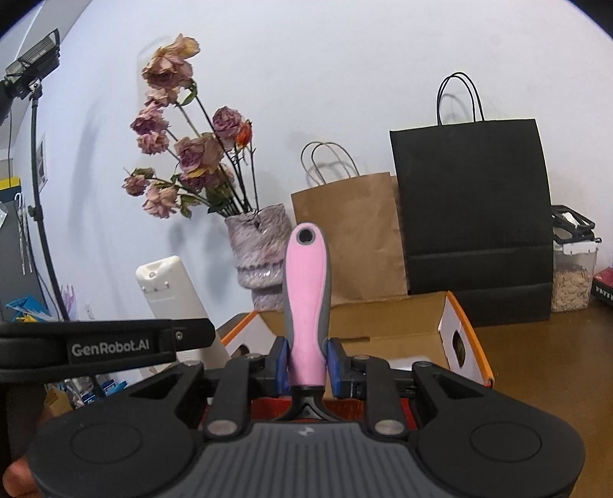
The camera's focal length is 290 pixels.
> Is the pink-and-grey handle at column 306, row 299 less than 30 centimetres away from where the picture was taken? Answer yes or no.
Yes.
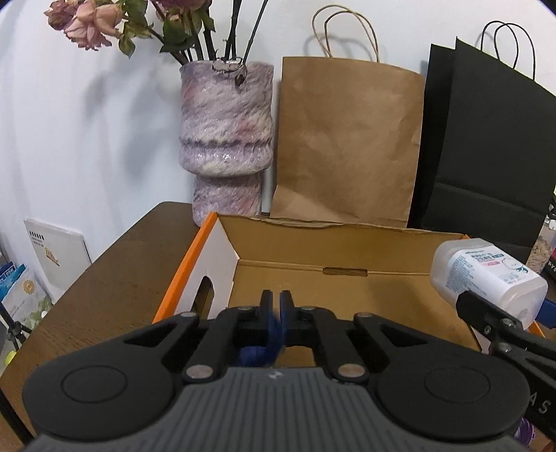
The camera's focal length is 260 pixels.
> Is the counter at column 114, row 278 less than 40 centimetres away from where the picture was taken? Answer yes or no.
Yes.
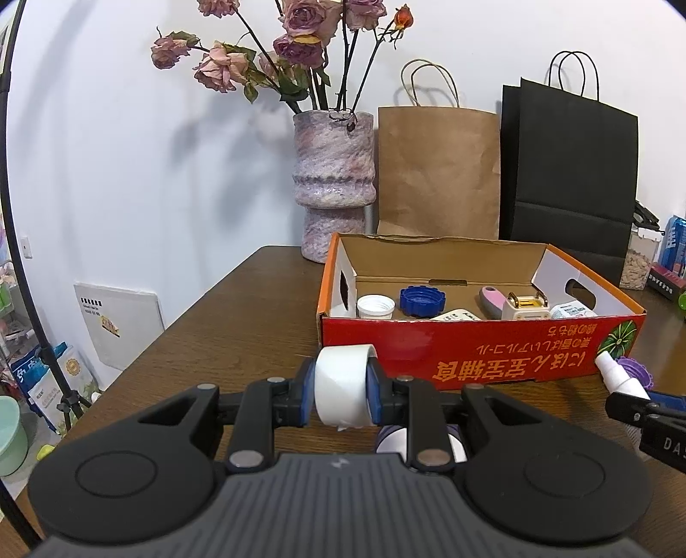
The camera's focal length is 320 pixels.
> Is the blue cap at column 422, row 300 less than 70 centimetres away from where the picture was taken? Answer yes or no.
Yes.
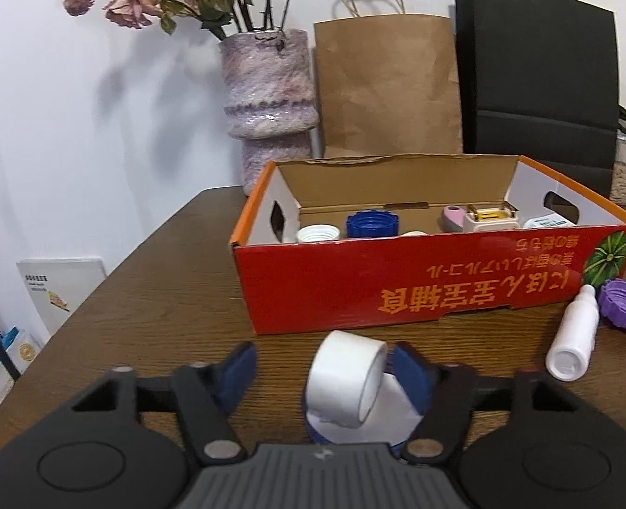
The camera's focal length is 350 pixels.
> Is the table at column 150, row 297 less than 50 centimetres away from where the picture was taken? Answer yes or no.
Yes.
